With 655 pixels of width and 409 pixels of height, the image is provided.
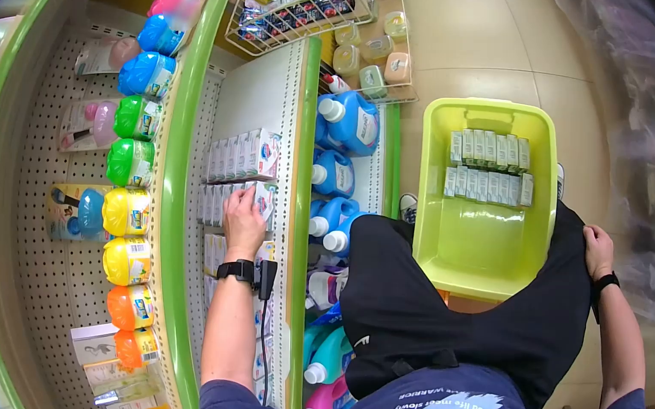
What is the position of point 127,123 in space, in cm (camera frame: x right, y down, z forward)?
(-28.2, -12.6, 28.2)

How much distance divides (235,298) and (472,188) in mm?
755

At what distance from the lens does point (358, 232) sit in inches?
21.17

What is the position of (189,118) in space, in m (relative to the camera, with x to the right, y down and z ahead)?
(-0.182, -0.120, 0.304)

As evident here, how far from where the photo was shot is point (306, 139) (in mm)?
538

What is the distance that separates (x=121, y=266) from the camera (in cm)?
25.8

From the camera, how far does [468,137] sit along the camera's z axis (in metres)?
0.719

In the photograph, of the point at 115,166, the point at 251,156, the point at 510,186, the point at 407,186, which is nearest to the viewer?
the point at 115,166

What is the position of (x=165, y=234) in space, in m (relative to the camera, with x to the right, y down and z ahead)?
(-0.205, 0.033, 0.286)

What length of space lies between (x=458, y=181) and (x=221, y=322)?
2.557 ft

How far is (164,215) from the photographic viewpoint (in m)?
0.287

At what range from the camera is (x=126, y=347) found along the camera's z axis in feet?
0.843

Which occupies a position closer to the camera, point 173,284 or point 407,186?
point 173,284

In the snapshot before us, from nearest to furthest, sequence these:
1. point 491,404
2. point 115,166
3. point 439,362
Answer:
point 491,404 < point 115,166 < point 439,362

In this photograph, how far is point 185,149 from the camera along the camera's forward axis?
0.984 feet

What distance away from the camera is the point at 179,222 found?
29.3 centimetres

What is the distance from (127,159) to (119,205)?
0.061 metres

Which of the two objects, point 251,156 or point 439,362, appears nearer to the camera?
point 439,362

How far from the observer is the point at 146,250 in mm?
290

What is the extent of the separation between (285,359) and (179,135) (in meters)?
0.505

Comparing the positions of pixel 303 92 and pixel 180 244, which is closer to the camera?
pixel 180 244

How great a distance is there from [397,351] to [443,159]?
2.283 feet

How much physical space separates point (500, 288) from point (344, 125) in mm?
620
